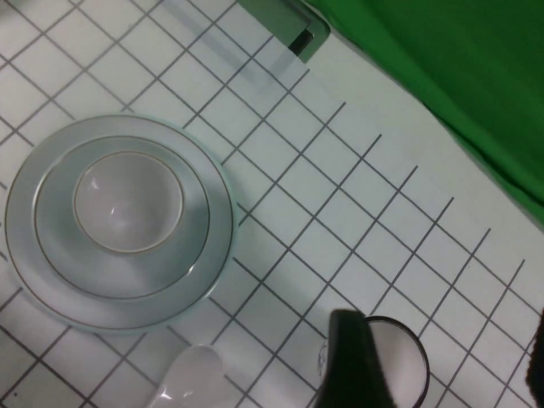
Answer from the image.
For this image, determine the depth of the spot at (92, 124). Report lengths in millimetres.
About 423 mm
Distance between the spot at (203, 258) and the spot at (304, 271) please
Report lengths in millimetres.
About 93 mm
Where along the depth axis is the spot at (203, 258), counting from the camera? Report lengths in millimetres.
About 426 mm
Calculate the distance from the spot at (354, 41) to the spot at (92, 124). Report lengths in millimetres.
About 269 mm
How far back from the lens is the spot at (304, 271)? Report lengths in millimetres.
About 458 mm
